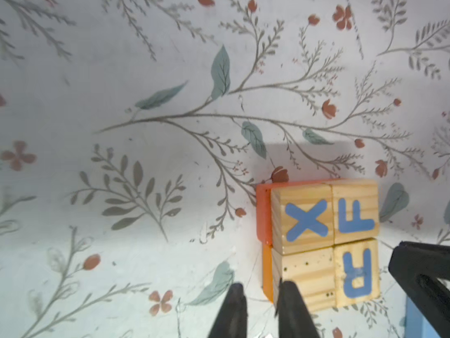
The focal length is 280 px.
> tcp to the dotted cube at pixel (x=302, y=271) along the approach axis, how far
0.035 meters
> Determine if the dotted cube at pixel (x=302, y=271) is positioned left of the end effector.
no
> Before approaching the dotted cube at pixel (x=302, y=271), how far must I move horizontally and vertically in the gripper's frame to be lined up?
0.020 meters to the right, then 0.030 meters down
